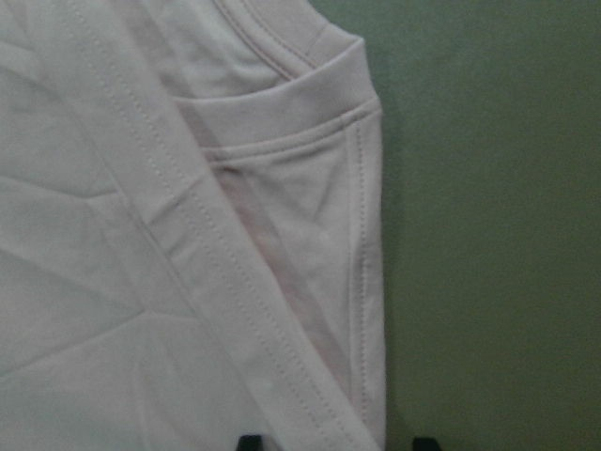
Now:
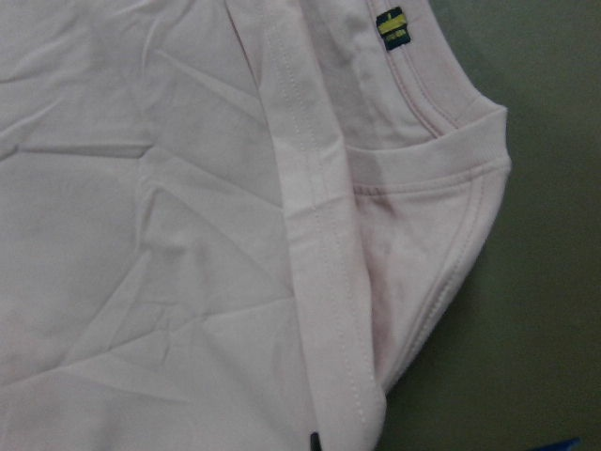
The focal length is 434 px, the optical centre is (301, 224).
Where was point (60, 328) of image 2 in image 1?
out of view
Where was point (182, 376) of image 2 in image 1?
out of view
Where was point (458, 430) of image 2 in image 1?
out of view
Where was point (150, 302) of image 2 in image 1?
out of view
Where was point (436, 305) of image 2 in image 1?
moved
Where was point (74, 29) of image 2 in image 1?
out of view
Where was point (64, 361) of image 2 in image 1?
out of view
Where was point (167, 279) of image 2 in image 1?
out of view
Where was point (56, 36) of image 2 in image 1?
out of view
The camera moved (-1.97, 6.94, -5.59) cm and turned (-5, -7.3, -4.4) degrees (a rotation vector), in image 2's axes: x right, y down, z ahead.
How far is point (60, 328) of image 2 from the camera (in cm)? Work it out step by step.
Same point in image 1: out of view, so can't triangulate
Estimated depth ≈ 23.3 cm
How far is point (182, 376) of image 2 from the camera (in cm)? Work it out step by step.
Same point in image 1: out of view, so can't triangulate
Estimated depth ≈ 22.4 cm
